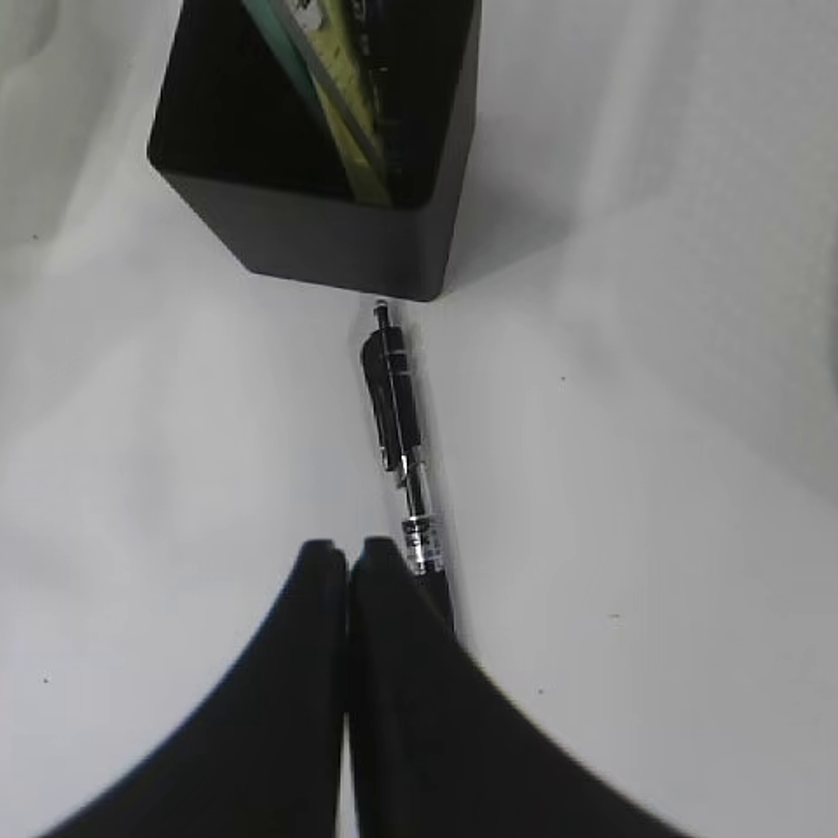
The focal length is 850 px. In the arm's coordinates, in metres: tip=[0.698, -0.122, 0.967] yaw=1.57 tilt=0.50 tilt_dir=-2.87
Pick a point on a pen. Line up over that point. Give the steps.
Pen: pixel (386, 365)
Where the gripper would land: (406, 483)
Error right in the picture ≈ -0.006 m
Error up in the picture ≈ 0.041 m
Picture right, in the arm's axes = (cos(yaw), sin(yaw)) = (cos(1.57), sin(1.57)) = (0.001, 1.000)
Picture up, in the arm's axes = (-sin(yaw), cos(yaw)) = (-1.000, 0.001)
Move = error right × picture right + error up × picture up = -0.006 × (0.001, 1.000) + 0.041 × (-1.000, 0.001) = (-0.041, -0.006) m
Target = tip + move = (0.698, -0.122) + (-0.041, -0.006) = (0.657, -0.128) m
Distance to move = √((-0.041)² + (-0.006)²) = 0.041 m
Lined up to begin with (within 0.02 m)? 0.041 ≥ 0.02, so no
